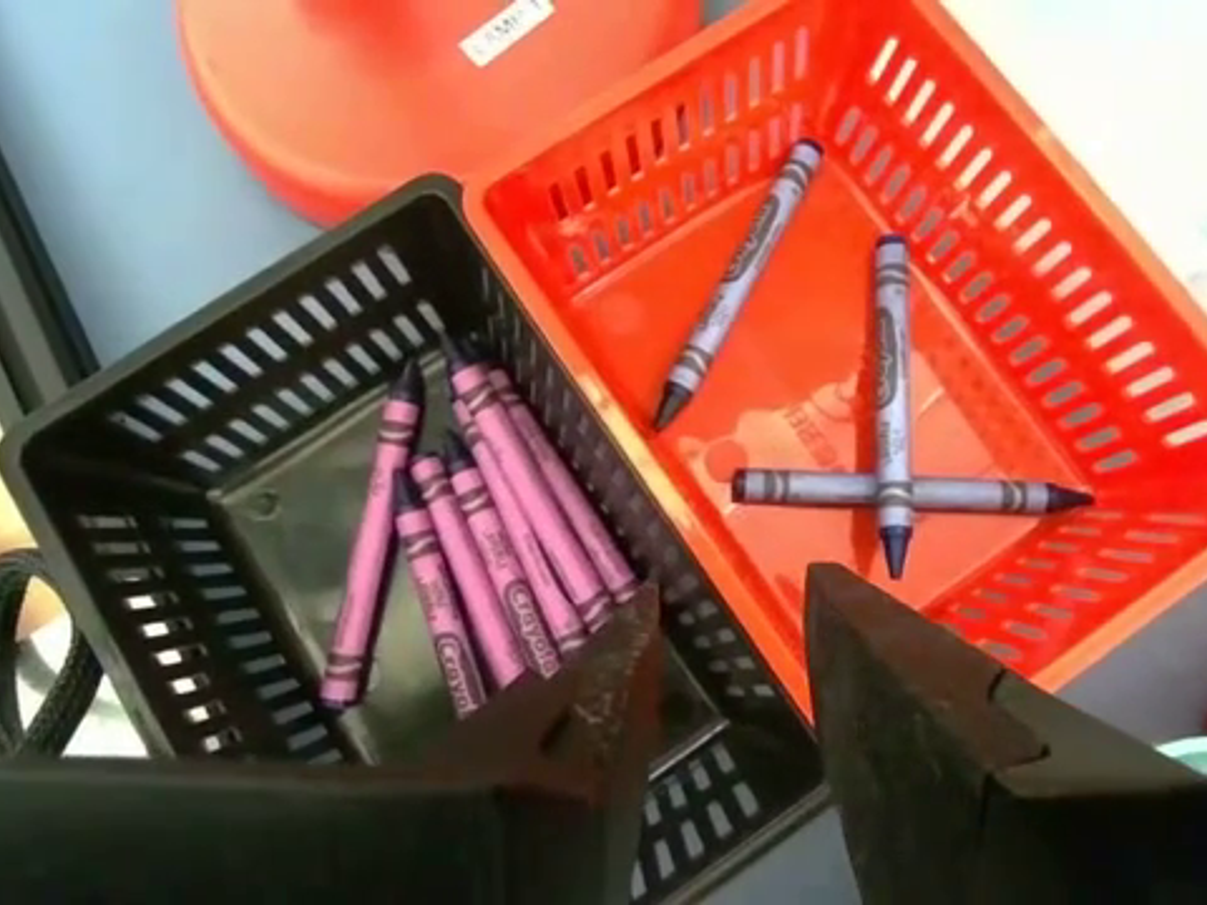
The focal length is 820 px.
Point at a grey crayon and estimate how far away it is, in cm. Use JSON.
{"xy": [788, 189], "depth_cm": 22.4}
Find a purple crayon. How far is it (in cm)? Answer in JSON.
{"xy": [403, 405], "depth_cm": 21.7}
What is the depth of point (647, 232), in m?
0.223
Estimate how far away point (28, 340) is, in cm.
20.5
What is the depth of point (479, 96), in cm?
20.0
